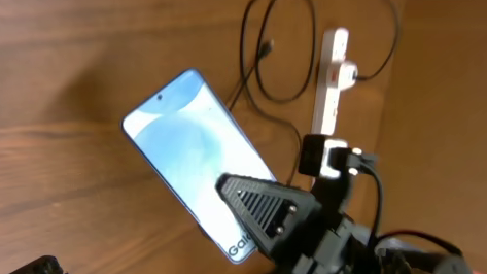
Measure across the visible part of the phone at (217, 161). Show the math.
Actual size ≈ 7.5 cm
Edge pixels: (176, 195), (247, 138)
Size in the image = √((247 − 176)² + (195 − 138)²) = 91 px
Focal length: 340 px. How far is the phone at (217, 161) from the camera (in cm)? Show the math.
Distance = focal length × actual size / size in the image = 340 × 7.5 / 91 = 28.0 cm
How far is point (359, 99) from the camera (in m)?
0.835
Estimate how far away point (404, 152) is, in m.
0.963
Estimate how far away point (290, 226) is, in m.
0.285
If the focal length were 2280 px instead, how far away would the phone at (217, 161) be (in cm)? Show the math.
Distance = focal length × actual size / size in the image = 2280 × 7.5 / 91 = 187.9 cm
